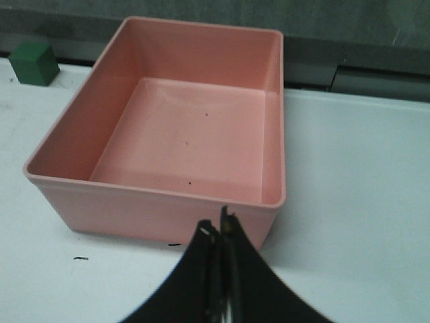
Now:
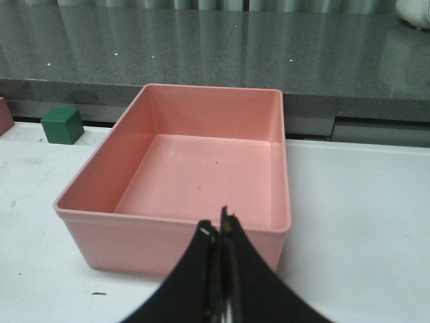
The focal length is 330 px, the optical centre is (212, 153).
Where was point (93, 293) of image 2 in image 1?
[74, 258]
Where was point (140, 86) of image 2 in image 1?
[121, 19]
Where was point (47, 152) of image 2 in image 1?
[19, 95]
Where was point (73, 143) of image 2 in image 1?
[47, 85]
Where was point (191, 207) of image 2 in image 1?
[178, 165]
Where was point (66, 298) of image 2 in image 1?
[46, 262]
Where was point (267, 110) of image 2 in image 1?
[265, 56]
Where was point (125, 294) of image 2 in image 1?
[109, 259]
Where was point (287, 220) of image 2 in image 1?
[282, 193]
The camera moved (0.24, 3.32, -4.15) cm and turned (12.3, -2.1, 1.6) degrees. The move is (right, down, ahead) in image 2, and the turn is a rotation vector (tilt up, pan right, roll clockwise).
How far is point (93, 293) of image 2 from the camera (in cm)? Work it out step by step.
In image 1: (74, 258)
Lens distortion: small
Without the rotation = (74, 258) rotated by (-12.3, 2.1, -1.6) degrees = (79, 345)
Shift in y = 345 - 293 = 52 px
Pixels from centre = 345 - 153 = 192 px
Depth = (focal length * move down - pixels from centre * move ahead) / shift = (330 * 3.32 - 192 * (-4.15)) / 52 = (1095.6 - (-796.8)) / 52 = 1892.4 / 52 = 36.4 cm
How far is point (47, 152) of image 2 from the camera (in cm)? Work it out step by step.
In image 1: (19, 95)
Lens distortion: small
Without the rotation = (19, 95) rotated by (-12.3, 2.1, -1.6) degrees = (37, 172)
Shift in y = 172 - 152 = 20 px
Pixels from centre = 172 - 153 = 19 px
Depth = (focal length * move down - pixels from centre * move ahead) / shift = (330 * 3.32 - 19 * (-4.15)) / 20 = (1095.6 - (-78.85)) / 20 = 1174.45 / 20 = 58.7 cm
